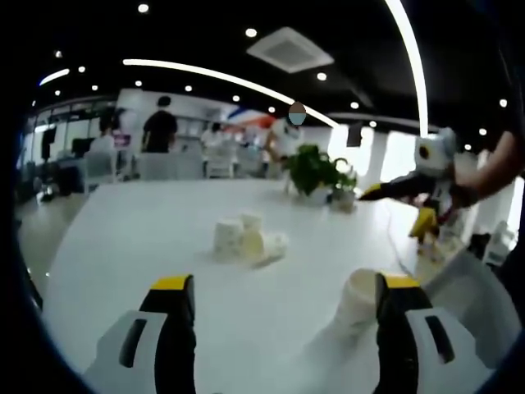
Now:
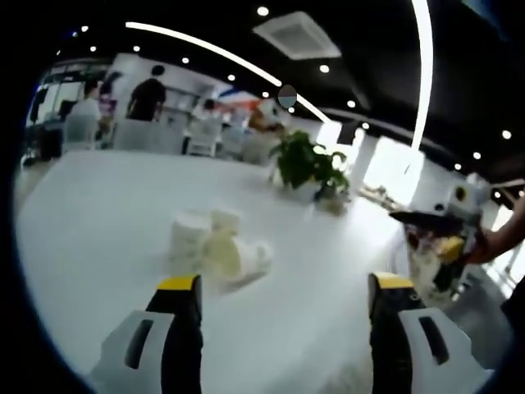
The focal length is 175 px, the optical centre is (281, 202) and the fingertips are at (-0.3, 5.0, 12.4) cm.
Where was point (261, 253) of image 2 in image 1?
[278, 239]
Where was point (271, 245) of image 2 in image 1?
[288, 235]
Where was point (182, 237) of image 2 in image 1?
[224, 232]
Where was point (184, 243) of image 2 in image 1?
[226, 234]
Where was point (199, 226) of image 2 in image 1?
[235, 223]
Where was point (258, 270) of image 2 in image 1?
[277, 253]
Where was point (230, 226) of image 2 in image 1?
[255, 225]
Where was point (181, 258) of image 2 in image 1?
[225, 246]
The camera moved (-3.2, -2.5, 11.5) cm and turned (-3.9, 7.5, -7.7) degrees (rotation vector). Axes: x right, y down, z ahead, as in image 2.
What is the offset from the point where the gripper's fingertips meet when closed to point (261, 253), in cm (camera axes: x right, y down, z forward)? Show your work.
Match in image 1: (278, 239)
Lens distortion: small
With the camera's turn undone = (278, 239) rotated by (3.9, -7.5, 7.7) degrees = (251, 225)
Parallax in y = 225 - 253 = -28 px
Pixels from centre = 225 - 202 = 23 px
Depth = (focal length * move down - pixels from centre * move ahead) / parallax = (175 * (-2.5) - 23 * 11.5) / (-28) = (-437.5 - 264.5) / (-28) = -702 / (-28) = 25.1 cm
Right of the camera ≈ -3.0 cm
Down from the camera ≈ 7.6 cm
Offset = (right, down, depth) - fingertips = (-3.0, 7.6, 25.1) - (-0.3, 5.0, 12.4) = (-2.7, 2.6, 12.7) cm
Between the fingers? no
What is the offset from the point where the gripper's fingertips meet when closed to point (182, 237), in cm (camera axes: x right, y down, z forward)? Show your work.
Match in image 1: (224, 232)
Lens distortion: too large to triangulate
Estimated depth ≈ 18.7 cm
Right of the camera ≈ -12.1 cm
Down from the camera ≈ 4.3 cm
Offset = (right, down, depth) - fingertips = (-12.1, 4.3, 18.7) - (-0.3, 5.0, 12.4) = (-11.8, -0.7, 6.3) cm
Between the fingers? no
